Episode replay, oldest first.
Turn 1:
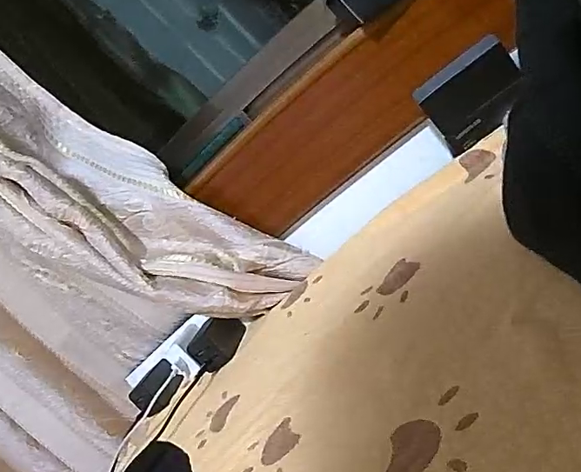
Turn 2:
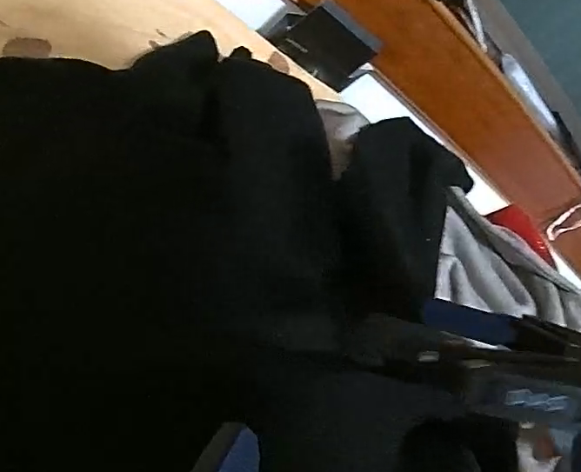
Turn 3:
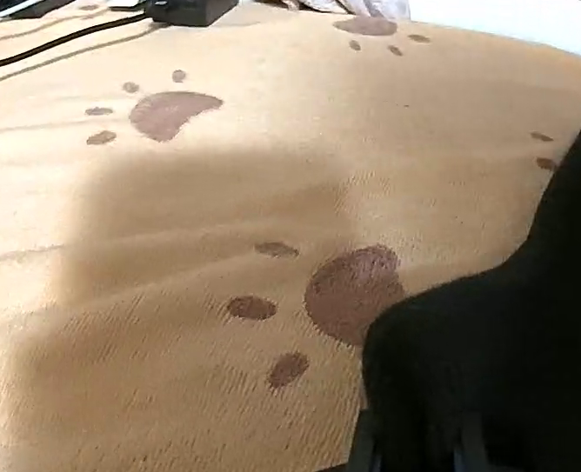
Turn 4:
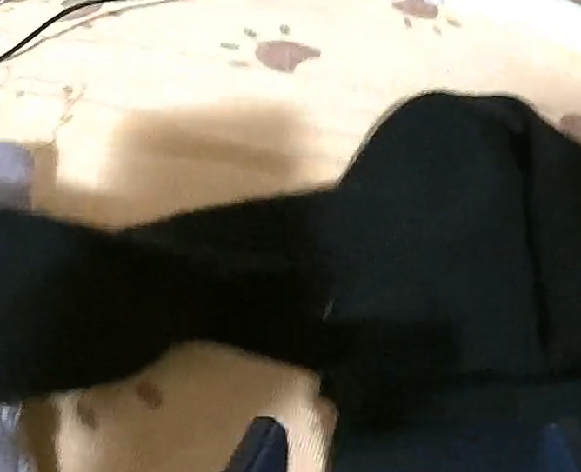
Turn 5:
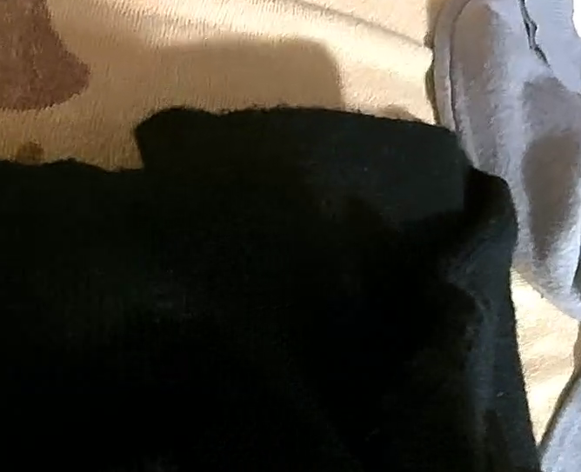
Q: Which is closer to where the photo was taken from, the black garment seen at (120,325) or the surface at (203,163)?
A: black garment seen at (120,325)
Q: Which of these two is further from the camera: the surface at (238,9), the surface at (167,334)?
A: surface at (238,9)
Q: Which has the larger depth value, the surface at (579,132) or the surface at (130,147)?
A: surface at (579,132)
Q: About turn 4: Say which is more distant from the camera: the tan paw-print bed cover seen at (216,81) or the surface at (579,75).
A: surface at (579,75)
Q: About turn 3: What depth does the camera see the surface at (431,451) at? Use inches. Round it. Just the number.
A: 4
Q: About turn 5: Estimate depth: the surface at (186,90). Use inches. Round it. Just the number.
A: 6
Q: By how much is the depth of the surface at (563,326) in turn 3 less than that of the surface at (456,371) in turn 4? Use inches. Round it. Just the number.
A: 2
